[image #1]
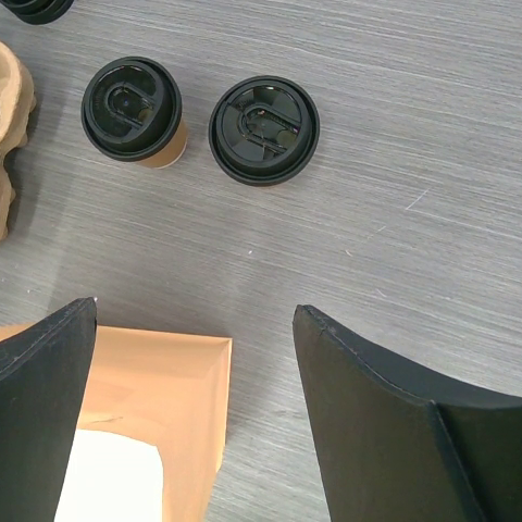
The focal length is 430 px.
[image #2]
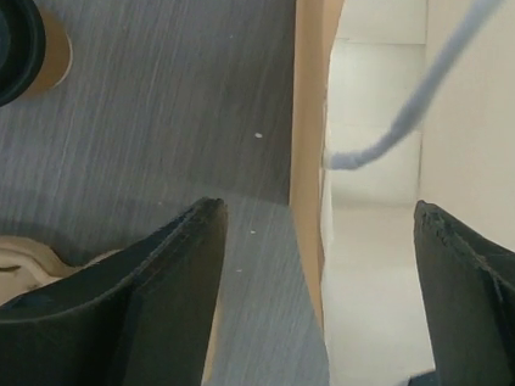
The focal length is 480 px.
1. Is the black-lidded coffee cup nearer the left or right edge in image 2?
Left
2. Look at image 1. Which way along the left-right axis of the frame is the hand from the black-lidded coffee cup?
Right
